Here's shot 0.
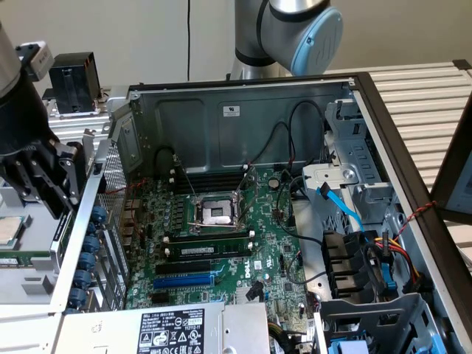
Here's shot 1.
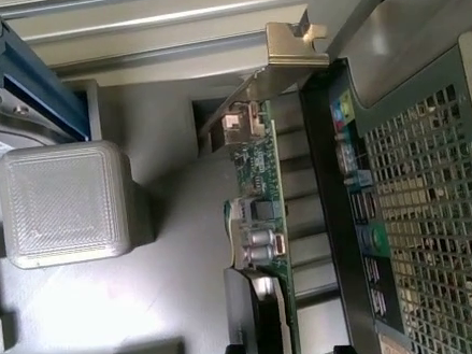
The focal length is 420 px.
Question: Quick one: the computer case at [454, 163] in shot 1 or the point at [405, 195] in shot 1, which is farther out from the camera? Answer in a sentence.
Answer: Of the pair the point at [405, 195] in shot 1 and the computer case at [454, 163] in shot 1, the one farther out is the point at [405, 195] in shot 1.

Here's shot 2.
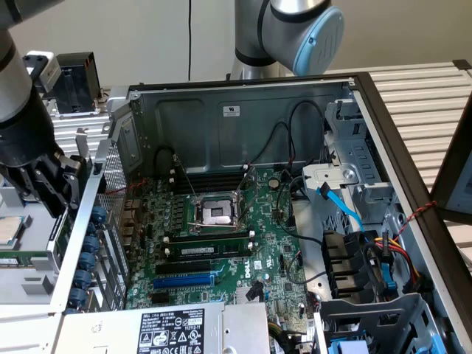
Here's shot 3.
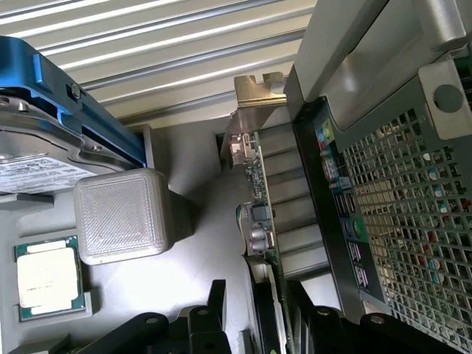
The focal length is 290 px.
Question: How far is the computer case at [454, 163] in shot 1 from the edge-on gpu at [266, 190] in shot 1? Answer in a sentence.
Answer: Taking depth into account, the computer case at [454, 163] in shot 1 and the edge-on gpu at [266, 190] in shot 1 are 7.4 centimeters apart.

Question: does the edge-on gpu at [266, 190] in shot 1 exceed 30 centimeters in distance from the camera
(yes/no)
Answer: No

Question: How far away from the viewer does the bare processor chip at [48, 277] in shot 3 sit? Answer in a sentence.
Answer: The depth of the bare processor chip at [48, 277] in shot 3 is 21.9 centimeters.

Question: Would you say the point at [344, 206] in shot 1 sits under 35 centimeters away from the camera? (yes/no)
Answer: Yes

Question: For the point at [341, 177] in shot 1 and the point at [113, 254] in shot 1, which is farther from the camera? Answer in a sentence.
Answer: Of the two, the point at [341, 177] in shot 1 and the point at [113, 254] in shot 1, the farther is the point at [341, 177] in shot 1.

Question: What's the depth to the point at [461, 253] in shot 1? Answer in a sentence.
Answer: The picture puts the point at [461, 253] in shot 1 at a depth of 14.2 centimeters.

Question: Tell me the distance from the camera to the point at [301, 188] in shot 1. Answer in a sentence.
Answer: The distance from the camera to the point at [301, 188] in shot 1 is 25.5 centimeters.

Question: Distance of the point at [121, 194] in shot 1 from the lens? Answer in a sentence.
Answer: The point at [121, 194] in shot 1 appears at a camera distance of 11.1 centimeters.

